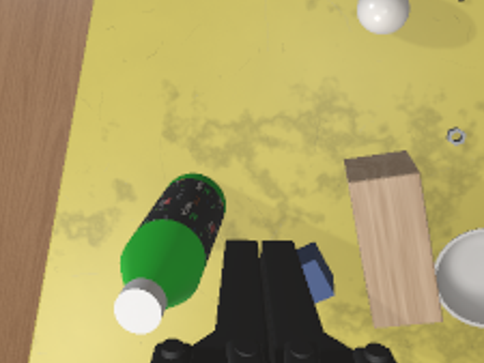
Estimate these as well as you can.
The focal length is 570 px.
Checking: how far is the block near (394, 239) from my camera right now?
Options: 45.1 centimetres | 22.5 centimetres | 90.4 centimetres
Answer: 45.1 centimetres
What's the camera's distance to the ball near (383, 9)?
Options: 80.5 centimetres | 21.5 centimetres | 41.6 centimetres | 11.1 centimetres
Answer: 41.6 centimetres
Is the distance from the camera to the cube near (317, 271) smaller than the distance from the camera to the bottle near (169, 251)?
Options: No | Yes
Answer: No
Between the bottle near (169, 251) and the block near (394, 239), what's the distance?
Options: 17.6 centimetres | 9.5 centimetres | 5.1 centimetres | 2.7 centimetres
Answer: 17.6 centimetres
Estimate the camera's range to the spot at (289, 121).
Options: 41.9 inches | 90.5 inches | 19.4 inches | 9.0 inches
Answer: 19.4 inches
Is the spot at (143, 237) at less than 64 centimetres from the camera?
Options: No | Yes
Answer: Yes
